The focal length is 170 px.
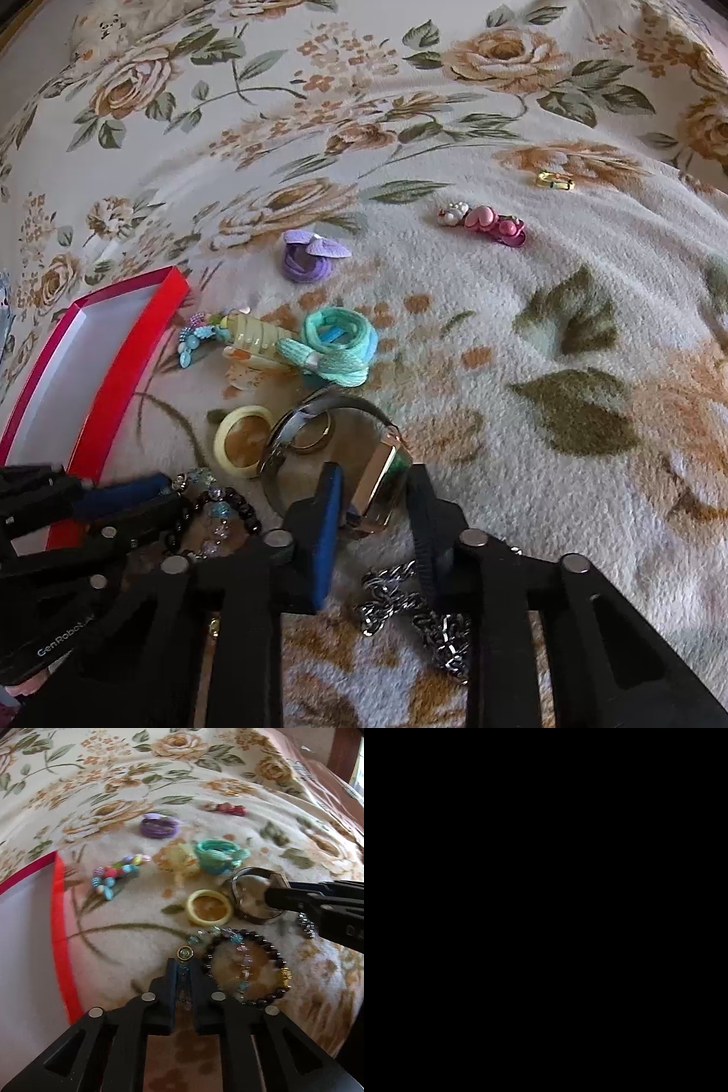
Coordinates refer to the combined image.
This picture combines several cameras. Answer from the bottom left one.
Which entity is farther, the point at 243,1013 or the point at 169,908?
the point at 169,908

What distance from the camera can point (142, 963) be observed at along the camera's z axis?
0.398 ft

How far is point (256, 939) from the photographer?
126mm

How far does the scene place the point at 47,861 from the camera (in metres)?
0.163

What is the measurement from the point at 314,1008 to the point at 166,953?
12.9cm

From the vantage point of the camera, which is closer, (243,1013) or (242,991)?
(243,1013)

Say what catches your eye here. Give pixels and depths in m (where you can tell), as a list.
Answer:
- purple hair tie (159, 826)
- yellow ring (209, 907)
- teal hair tie (219, 855)
- colourful bead clip (116, 874): 0.159 m
- light blue bead bracelet (209, 931)
- open red box (60, 907): 0.140 m

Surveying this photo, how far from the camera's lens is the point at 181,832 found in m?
0.199

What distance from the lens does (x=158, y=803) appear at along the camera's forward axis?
24.0 cm

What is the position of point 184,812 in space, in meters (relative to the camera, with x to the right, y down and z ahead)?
(0.003, -0.142, 0.224)

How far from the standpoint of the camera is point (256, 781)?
0.394 meters

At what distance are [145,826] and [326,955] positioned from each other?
0.240 meters

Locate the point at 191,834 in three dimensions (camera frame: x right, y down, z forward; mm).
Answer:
(11, -92, 198)

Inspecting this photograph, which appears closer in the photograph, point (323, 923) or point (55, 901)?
point (323, 923)

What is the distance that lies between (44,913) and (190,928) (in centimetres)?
15.5

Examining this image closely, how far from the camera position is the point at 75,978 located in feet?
0.373

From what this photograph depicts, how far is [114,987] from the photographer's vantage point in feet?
0.363

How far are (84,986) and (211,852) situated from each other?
0.157 metres
